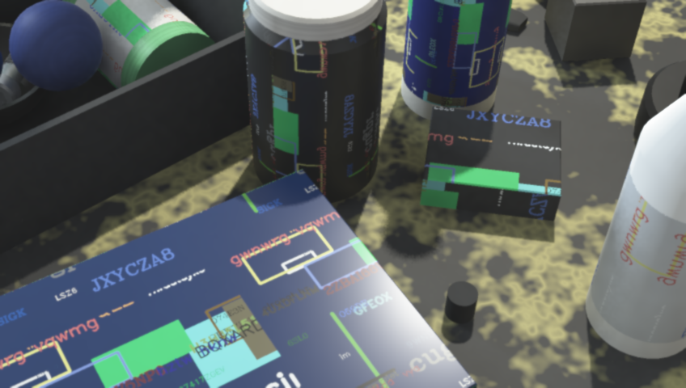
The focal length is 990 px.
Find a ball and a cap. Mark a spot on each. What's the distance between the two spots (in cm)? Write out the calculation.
Ball: pixel (56, 45), depth ~ 59.8 cm
Cap: pixel (461, 302), depth ~ 55.0 cm
Offset in the image plane ~ 28.1 cm
Depth offset = 59.8 - 55.0 = 4.8 cm
Total distance = sqrt(offset in the image plane**2 + depth offset**2) = sqrt(28.1**2 + 4.8**2) = 28.5 cm
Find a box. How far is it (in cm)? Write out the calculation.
Position in the image: (493, 163)
Edges: (426, 155), (560, 171)
Span in pixels = sqrt((560 - 426)**2 + (171 - 155)**2) = 135 px
Real span ~ 8.3 cm
Distance = focal length * real span / span in pixels = 990 * 8.3 / 135 = 60.9 cm
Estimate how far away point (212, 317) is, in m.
0.480
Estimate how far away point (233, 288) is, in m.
0.492
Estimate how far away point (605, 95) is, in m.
0.697
